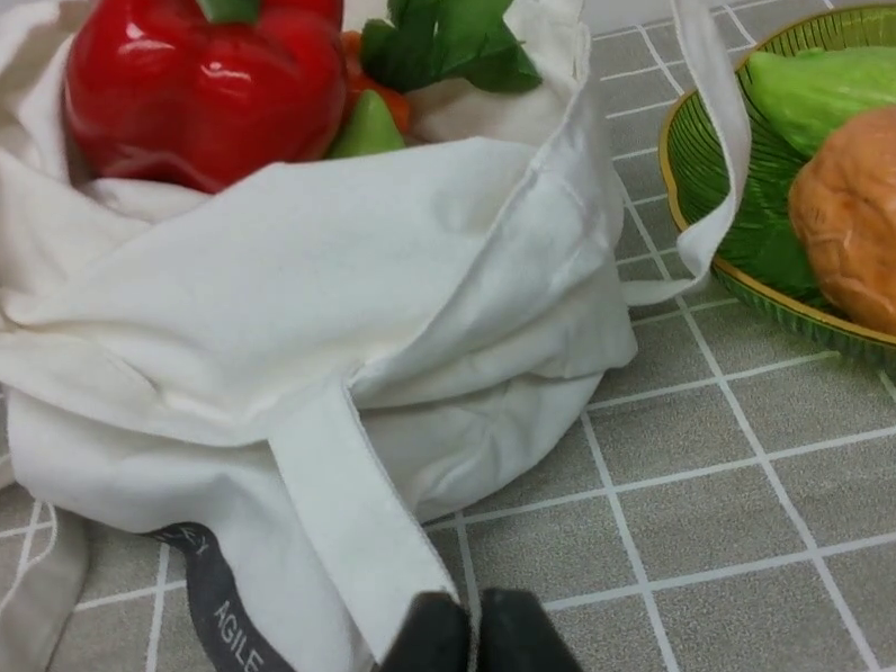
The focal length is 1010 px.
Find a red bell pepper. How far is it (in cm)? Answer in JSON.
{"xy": [204, 99], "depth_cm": 26.5}
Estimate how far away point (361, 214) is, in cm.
24.8
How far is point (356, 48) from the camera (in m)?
0.33
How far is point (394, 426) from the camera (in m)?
0.27
